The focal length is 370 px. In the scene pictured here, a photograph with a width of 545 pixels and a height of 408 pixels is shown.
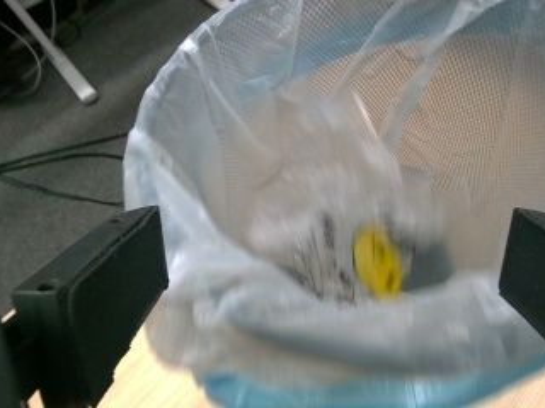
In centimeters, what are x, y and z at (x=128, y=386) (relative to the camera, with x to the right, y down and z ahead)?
(-14.9, 19.0, 39.4)

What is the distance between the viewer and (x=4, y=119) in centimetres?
166.4

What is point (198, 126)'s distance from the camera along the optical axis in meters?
0.220

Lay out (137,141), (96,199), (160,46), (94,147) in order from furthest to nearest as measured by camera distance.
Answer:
(160,46), (94,147), (96,199), (137,141)

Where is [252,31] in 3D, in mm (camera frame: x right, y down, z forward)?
(-11, -103, 220)

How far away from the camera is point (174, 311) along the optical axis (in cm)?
13.8

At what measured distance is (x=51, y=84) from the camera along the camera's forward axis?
1.732m

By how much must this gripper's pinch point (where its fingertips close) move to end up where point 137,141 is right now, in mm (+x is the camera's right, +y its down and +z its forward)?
(-74, -24, 67)

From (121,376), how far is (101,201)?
106.8 centimetres

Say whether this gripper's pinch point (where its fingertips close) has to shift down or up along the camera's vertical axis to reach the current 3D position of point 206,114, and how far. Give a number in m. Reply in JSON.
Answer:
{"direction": "up", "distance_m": 0.049}

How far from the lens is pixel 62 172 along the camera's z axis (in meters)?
1.453

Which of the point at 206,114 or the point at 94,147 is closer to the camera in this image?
the point at 206,114

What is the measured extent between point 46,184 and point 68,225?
0.232m

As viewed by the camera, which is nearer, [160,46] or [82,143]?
[82,143]

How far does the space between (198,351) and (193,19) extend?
6.361 ft

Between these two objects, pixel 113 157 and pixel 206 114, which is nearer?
pixel 206 114

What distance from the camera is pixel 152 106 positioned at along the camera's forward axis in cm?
18.8

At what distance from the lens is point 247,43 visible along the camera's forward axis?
223 millimetres

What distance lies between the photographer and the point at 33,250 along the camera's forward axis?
4.260 ft

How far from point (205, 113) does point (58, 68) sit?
1.826 meters

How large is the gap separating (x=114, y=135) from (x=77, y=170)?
194 millimetres

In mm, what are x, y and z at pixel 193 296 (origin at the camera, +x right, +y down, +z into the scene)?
(-29, 34, 137)

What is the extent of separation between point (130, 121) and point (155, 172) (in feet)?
4.875

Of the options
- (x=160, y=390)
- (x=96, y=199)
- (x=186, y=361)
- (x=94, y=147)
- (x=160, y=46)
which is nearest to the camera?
(x=186, y=361)

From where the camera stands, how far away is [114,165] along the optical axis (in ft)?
4.666

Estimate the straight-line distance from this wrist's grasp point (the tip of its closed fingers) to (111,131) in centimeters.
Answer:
157.5
